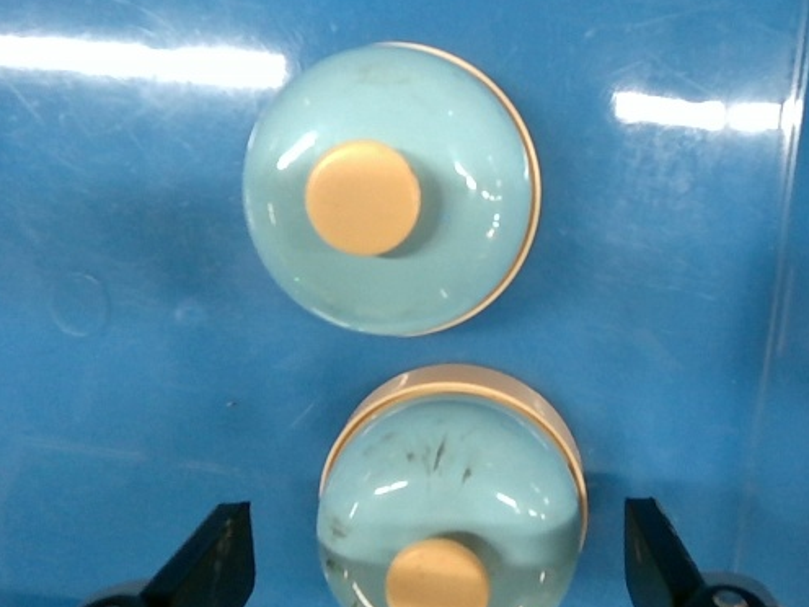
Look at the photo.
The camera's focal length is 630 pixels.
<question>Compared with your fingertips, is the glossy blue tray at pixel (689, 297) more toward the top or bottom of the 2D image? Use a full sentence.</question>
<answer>The glossy blue tray at pixel (689, 297) is nearer the top of the 2D image than the fingertips.</answer>
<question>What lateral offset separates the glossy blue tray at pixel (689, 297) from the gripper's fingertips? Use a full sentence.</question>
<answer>The lateral offset of the glossy blue tray at pixel (689, 297) from the gripper fingertips is 60 millimetres to the right.</answer>
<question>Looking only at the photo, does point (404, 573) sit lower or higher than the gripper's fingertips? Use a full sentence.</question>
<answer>In the photo, point (404, 573) appears lower than the gripper's fingertips.</answer>
